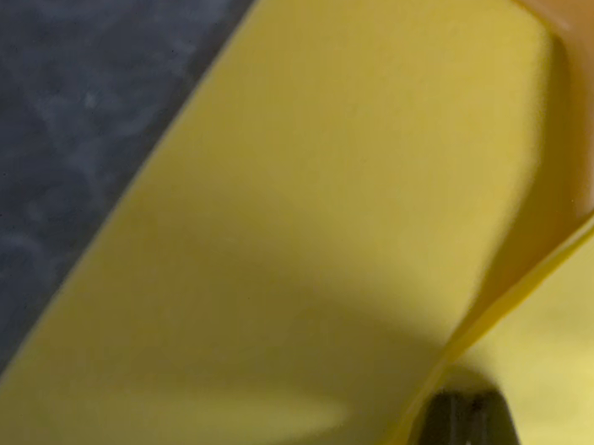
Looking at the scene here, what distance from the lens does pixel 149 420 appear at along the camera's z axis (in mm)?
87

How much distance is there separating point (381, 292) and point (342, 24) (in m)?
0.037

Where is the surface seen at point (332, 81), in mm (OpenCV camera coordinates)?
(4, -15, 66)

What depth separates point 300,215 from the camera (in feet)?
0.244

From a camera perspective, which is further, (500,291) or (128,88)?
(500,291)

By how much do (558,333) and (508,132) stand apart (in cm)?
3.6

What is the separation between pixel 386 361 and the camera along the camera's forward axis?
89 mm

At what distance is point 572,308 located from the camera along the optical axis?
86mm

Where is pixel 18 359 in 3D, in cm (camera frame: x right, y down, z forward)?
(-2.9, 1.3, 8.0)

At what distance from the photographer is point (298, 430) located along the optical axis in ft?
0.305

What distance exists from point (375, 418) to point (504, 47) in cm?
5.8

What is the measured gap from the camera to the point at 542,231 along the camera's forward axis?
0.080 m

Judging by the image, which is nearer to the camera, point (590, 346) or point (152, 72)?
point (152, 72)

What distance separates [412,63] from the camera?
2.57 inches

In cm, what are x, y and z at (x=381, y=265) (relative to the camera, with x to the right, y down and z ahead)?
(1.2, 0.5, 8.0)

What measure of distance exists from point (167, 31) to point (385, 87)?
0.024 metres

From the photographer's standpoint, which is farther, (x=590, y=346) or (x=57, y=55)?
(x=590, y=346)

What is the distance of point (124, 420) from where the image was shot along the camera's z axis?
8.6 centimetres

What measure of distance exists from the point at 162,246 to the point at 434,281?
0.036 metres

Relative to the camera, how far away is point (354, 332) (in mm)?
85
